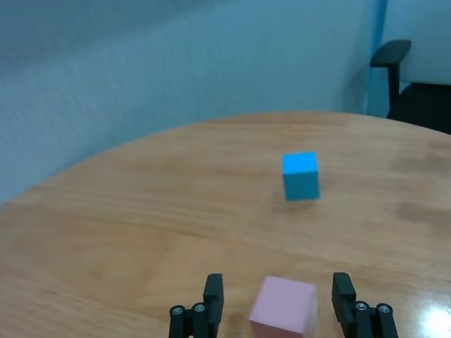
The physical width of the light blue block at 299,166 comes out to 1.2 inches.
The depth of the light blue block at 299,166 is 11.0 inches.
